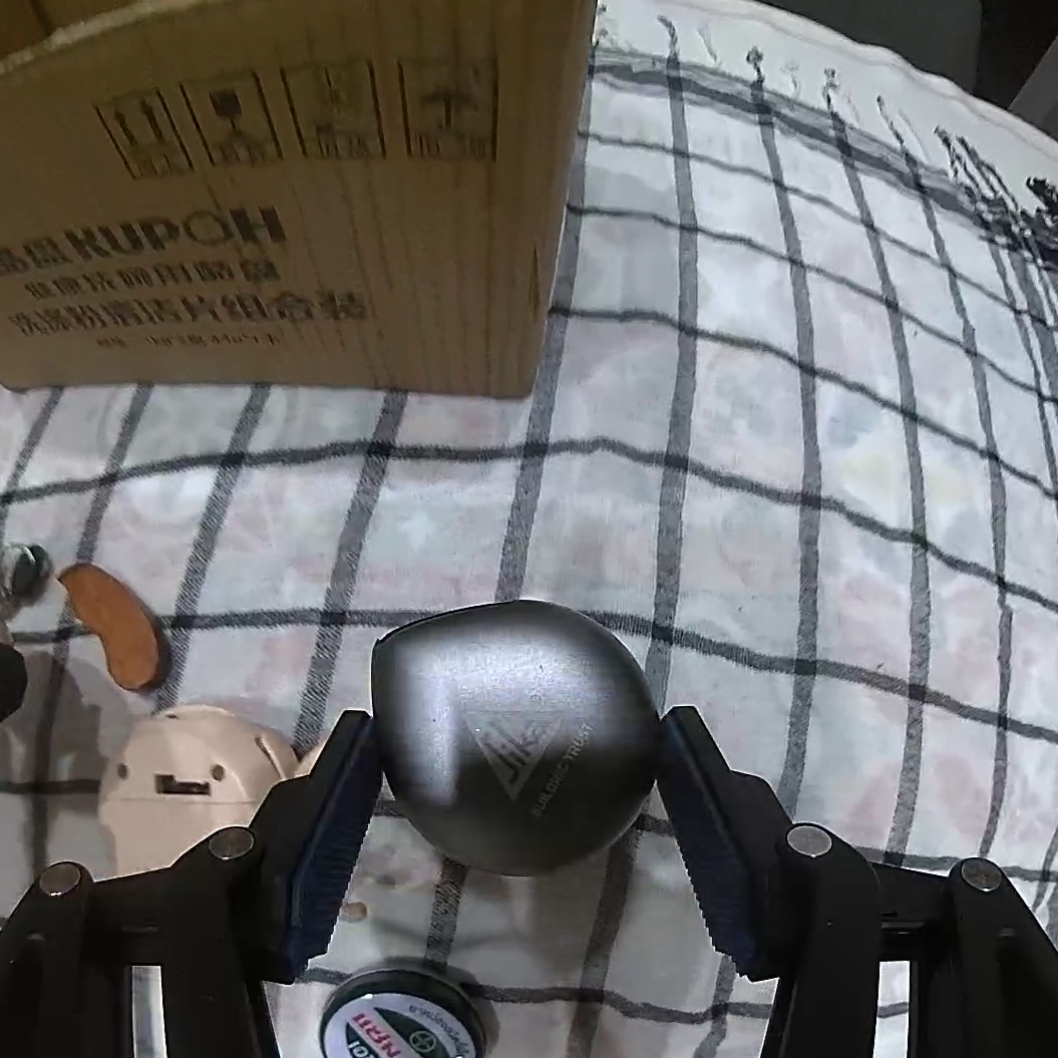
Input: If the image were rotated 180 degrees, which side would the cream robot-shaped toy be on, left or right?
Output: Right.
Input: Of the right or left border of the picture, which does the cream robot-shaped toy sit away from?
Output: Right.
